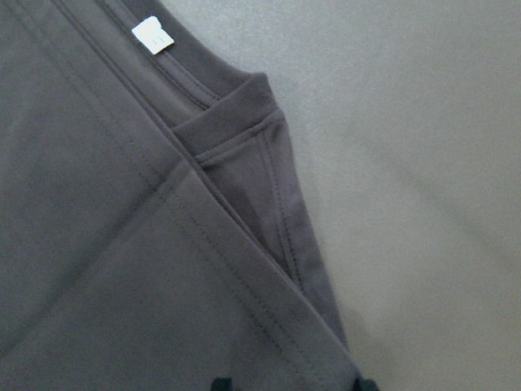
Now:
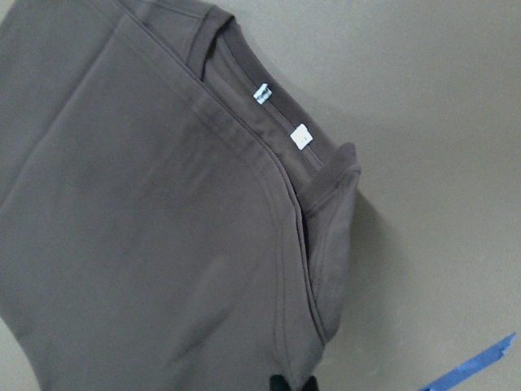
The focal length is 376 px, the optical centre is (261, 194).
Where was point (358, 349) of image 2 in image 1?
out of view
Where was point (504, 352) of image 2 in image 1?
out of view
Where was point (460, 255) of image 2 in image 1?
out of view
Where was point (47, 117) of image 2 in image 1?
out of view
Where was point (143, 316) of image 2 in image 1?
out of view
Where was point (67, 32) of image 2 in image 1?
out of view
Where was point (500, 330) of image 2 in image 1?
out of view
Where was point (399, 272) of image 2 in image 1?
out of view
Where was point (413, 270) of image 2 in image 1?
out of view
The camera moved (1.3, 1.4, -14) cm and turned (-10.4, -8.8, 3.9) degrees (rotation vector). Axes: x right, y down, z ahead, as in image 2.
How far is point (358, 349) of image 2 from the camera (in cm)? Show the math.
In image 1: out of view, so can't triangulate
Estimated depth ≈ 29.0 cm
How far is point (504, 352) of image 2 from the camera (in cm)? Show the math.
In image 1: out of view, so can't triangulate
Estimated depth ≈ 26.0 cm
